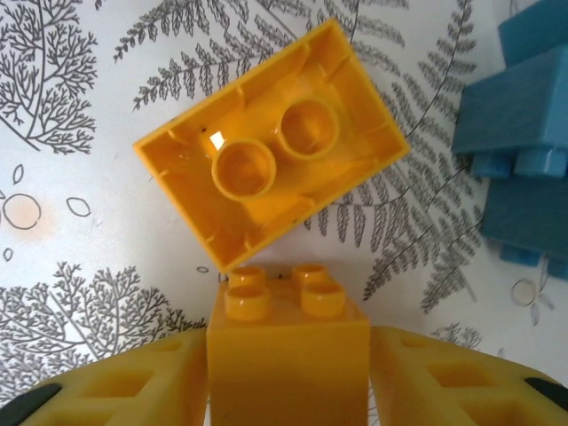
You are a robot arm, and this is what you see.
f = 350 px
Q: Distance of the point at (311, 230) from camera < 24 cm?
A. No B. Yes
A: B. Yes
